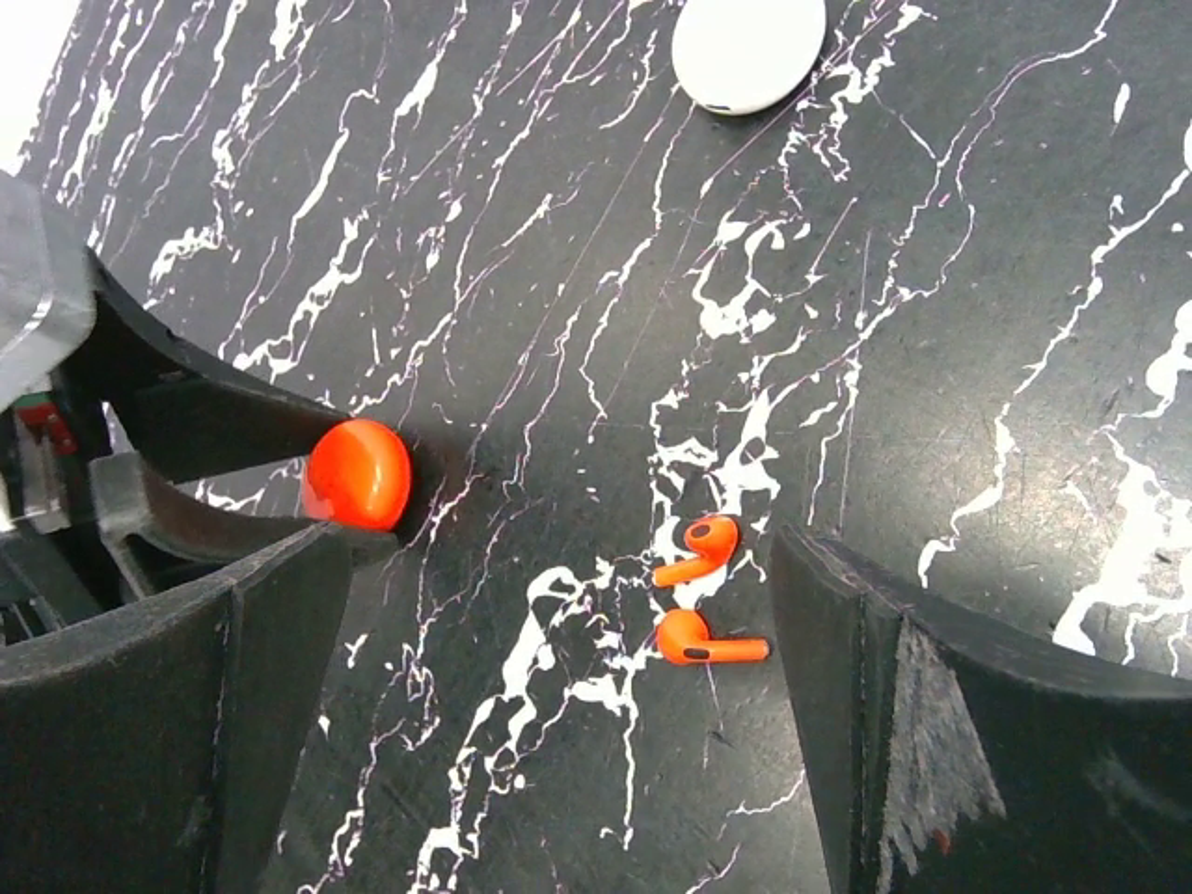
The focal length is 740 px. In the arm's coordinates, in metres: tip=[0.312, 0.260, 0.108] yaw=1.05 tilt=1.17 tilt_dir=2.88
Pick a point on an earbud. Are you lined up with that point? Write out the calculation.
Earbud: pixel (684, 641)
Where the gripper would land if lowered vertically: (707, 561)
Offset right in the image ≈ -0.008 m
Offset up in the image ≈ -0.023 m
Image right, in the arm's axes = (cos(yaw), sin(yaw)) = (cos(1.05), sin(1.05)) = (0.498, 0.867)
Image up, in the arm's axes = (-sin(yaw), cos(yaw)) = (-0.867, 0.498)
Move = offset right * image right + offset up * image up = -0.008 * (0.498, 0.867) + (-0.023) * (-0.867, 0.498) = (0.016, -0.018) m
Target = tip + move = (0.312, 0.260) + (0.016, -0.018) = (0.328, 0.242) m
Length of the move = sqrt(0.016^2 + (-0.018)^2) = 0.024 m
Lined up (within 0.02 m)? 0.024 >= 0.02, so no
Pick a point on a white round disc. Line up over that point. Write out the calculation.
White round disc: pixel (742, 54)
Where the gripper would land if lowered vertically: (707, 561)
Offset right in the image ≈ 0.023 m
Offset up in the image ≈ 0.159 m
Image right, in the arm's axes = (cos(yaw), sin(yaw)) = (cos(1.05), sin(1.05)) = (0.498, 0.867)
Image up, in the arm's axes = (-sin(yaw), cos(yaw)) = (-0.867, 0.498)
Move = offset right * image right + offset up * image up = 0.023 * (0.498, 0.867) + 0.159 * (-0.867, 0.498) = (-0.126, 0.099) m
Target = tip + move = (0.312, 0.260) + (-0.126, 0.099) = (0.186, 0.359) m
Length of the move = sqrt((-0.126)^2 + 0.099^2) = 0.160 m
Lined up to begin with (within 0.02 m)? 0.160 >= 0.02, so no
